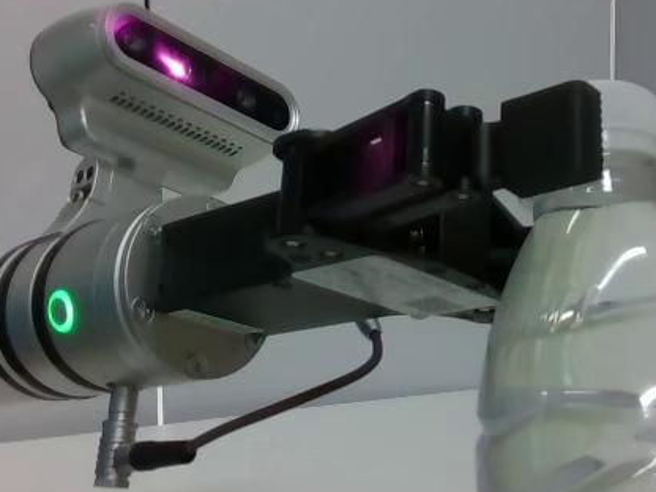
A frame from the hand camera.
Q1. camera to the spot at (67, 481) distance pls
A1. 65.7 cm.

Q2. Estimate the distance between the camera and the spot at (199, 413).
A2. 79.3 cm.

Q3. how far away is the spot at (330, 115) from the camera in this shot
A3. 78.3 cm.

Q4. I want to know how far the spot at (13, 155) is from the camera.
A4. 73.7 cm.

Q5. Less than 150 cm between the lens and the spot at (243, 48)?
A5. Yes.

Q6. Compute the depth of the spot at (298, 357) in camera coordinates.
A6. 80.6 cm.

